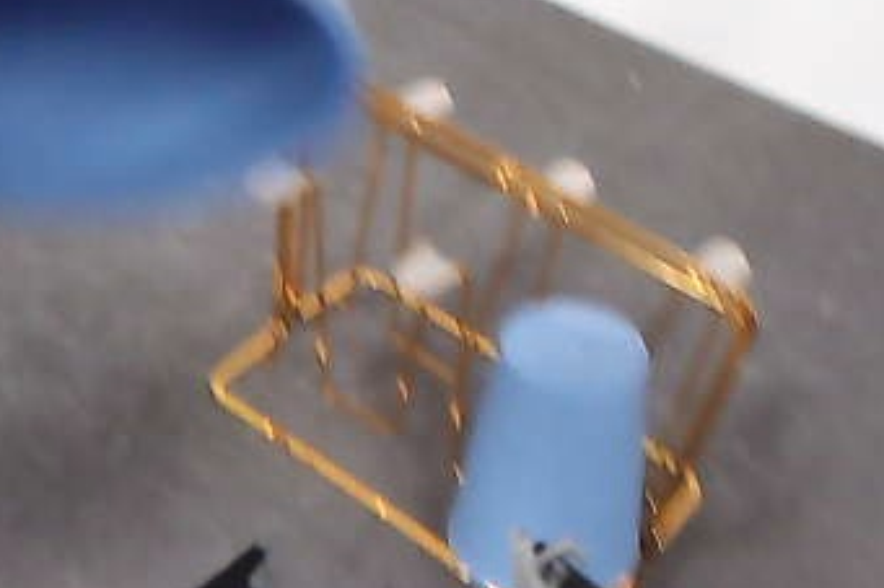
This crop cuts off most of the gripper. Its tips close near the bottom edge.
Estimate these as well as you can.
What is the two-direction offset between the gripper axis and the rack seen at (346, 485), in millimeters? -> 33 mm to the left; 192 mm down
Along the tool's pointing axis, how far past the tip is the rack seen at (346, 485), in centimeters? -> approx. 38.3 cm
